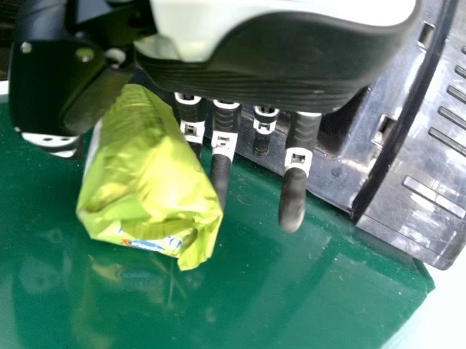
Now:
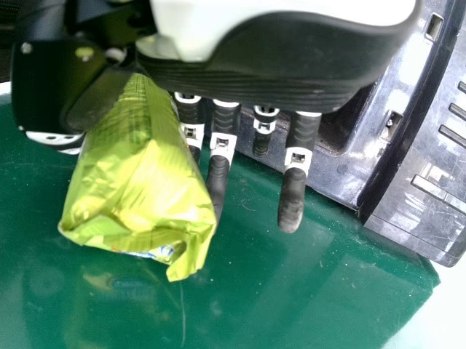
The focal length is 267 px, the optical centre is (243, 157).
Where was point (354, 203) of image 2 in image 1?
[348, 206]
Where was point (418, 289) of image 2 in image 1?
[408, 289]
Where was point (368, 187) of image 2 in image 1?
[361, 189]
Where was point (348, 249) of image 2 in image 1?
[341, 248]
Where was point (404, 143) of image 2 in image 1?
[396, 146]
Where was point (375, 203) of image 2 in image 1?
[367, 204]
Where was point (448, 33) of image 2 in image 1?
[439, 41]
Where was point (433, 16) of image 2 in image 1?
[425, 24]
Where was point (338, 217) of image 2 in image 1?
[332, 219]
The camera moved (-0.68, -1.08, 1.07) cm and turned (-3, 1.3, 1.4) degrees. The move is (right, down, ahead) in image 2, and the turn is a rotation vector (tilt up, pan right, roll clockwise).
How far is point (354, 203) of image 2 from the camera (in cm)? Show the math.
Same point in image 1: (348, 206)
Lens distortion: too large to triangulate
Depth ≈ 21.4 cm
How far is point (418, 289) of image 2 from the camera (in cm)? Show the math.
Same point in image 1: (408, 289)
Lens distortion: too large to triangulate
Depth ≈ 14.8 cm
